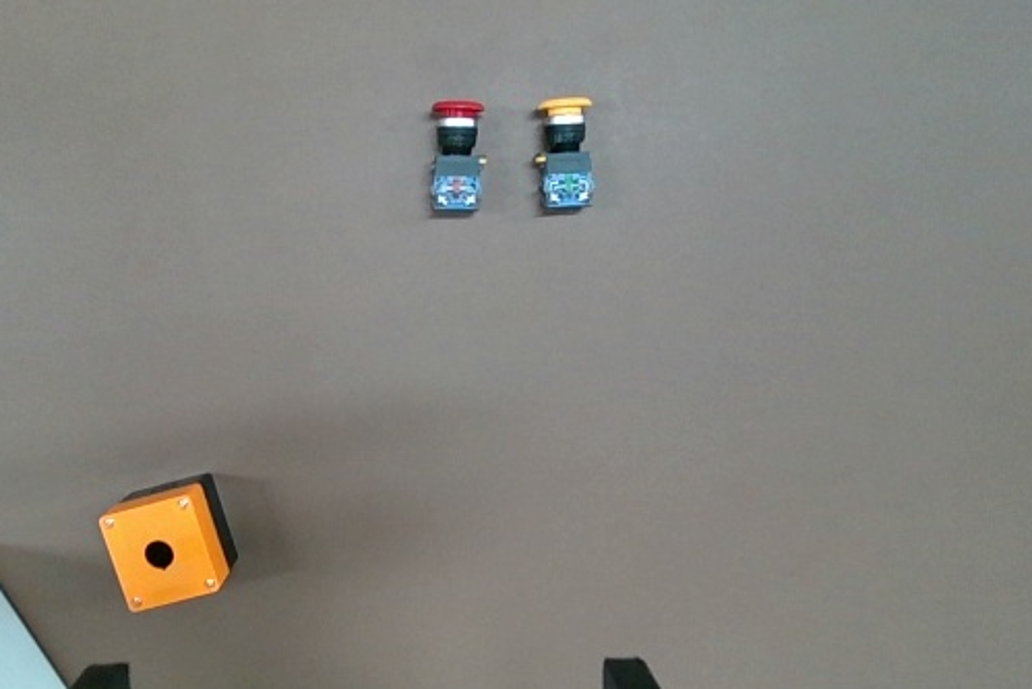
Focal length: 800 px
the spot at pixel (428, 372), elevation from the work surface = 0 cm
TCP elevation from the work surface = 47 cm
